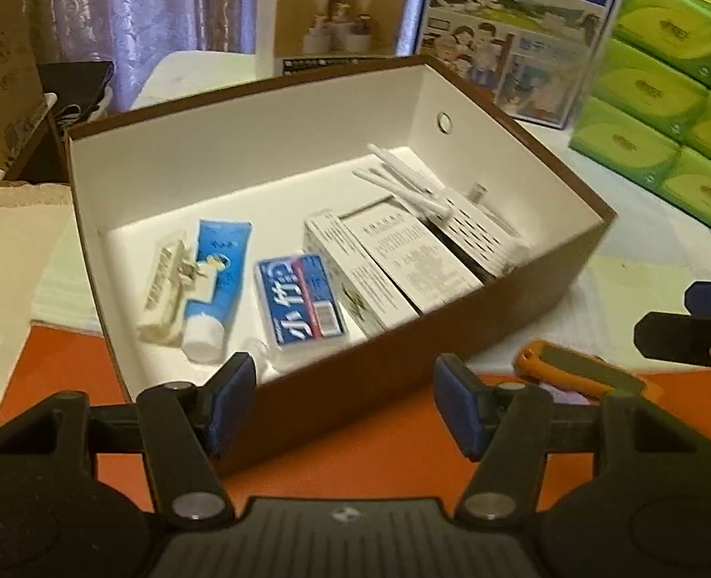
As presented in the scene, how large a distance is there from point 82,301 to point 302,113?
0.822 ft

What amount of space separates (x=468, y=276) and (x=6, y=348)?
64.4cm

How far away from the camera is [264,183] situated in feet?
1.518

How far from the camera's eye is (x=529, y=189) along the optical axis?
0.397 metres

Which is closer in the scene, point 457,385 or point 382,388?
point 457,385

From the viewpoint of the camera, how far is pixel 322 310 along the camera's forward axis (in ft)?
1.156

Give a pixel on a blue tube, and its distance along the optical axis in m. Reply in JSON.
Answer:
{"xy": [229, 259], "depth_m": 0.398}

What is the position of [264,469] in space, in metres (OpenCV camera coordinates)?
(-0.059, 0.120, 0.311)

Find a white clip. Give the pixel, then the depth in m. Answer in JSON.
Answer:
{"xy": [163, 285], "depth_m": 0.343}

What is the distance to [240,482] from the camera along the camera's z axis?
0.303m

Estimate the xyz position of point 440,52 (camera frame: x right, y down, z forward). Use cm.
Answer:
(10.3, -28.2, 54.3)

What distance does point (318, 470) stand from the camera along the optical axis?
1.038 feet

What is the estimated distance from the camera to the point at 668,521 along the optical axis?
0.052 metres

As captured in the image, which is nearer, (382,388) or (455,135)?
(382,388)

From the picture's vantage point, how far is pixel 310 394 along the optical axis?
254 mm

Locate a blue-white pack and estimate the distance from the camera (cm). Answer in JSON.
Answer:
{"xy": [301, 309], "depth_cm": 35.0}

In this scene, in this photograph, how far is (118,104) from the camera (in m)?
1.525

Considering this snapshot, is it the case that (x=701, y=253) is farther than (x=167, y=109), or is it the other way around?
(x=701, y=253)

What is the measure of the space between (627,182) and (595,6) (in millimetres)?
223

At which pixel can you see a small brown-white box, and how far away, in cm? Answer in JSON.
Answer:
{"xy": [331, 2], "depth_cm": 41.2}

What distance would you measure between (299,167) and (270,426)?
0.929ft
